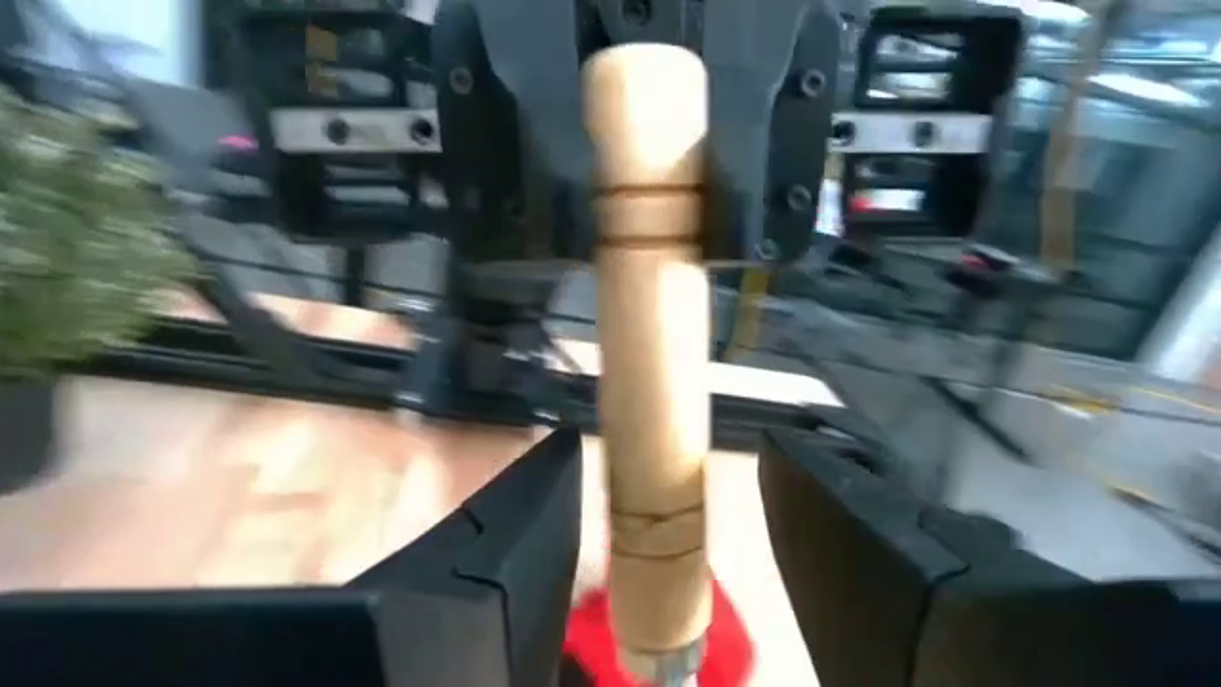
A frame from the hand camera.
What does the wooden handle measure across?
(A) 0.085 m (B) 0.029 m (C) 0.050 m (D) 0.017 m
D
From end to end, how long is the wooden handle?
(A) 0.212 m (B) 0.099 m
B
